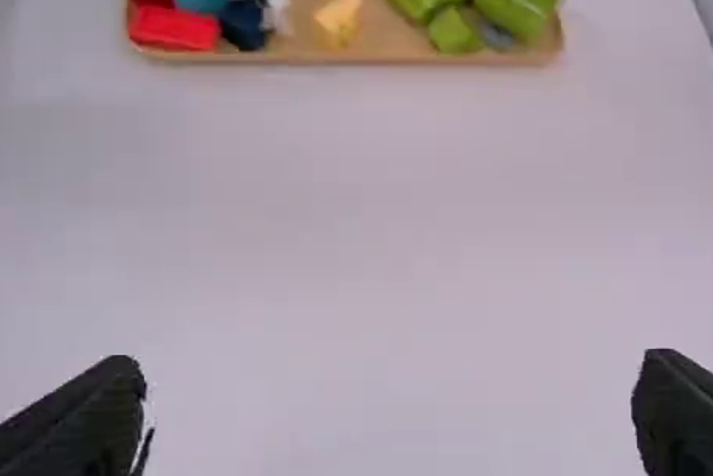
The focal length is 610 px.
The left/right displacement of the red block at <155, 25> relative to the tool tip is 186 mm left.
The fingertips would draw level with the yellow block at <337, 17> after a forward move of 422 mm.
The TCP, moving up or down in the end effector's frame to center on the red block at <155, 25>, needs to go 37 mm down.
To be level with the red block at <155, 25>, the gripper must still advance 403 mm.
